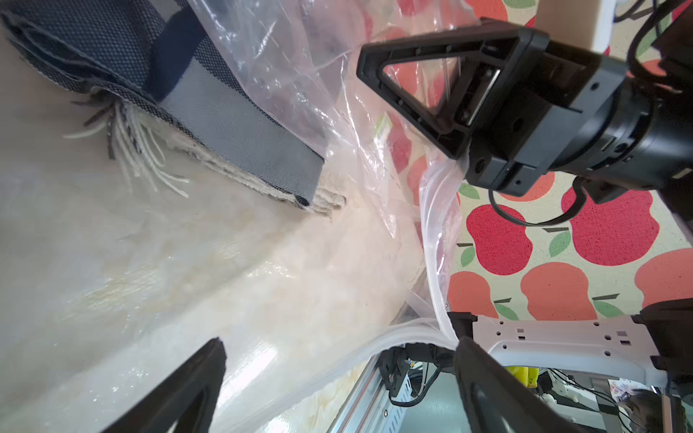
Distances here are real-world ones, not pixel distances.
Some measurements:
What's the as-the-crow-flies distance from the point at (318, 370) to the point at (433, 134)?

That's roughly 31.5 centimetres.

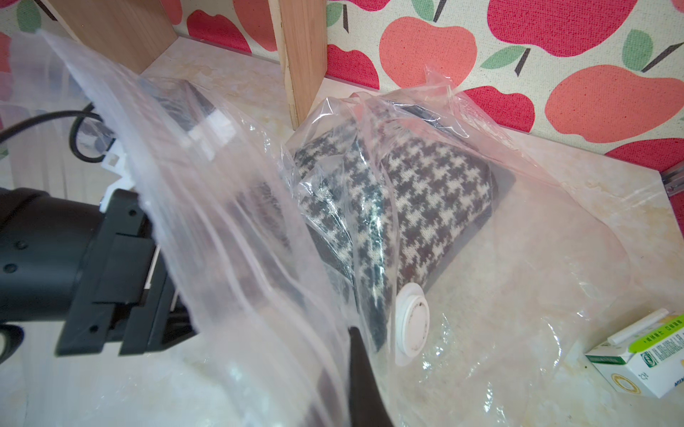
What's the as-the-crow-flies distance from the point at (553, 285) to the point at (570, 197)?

That's roughly 17.0 centimetres.

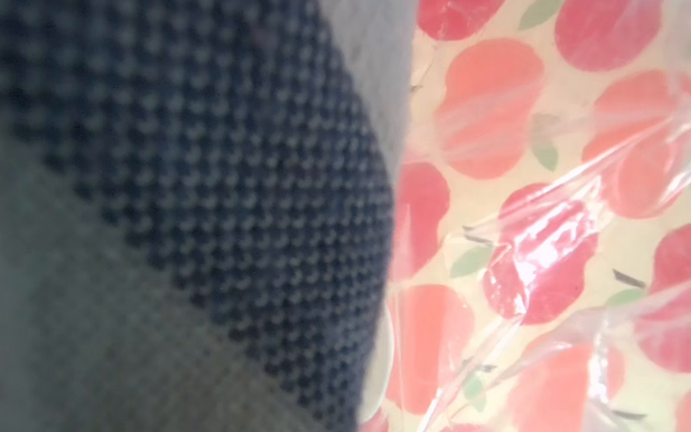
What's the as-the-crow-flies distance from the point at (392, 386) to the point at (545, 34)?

That's roughly 50.6 centimetres.

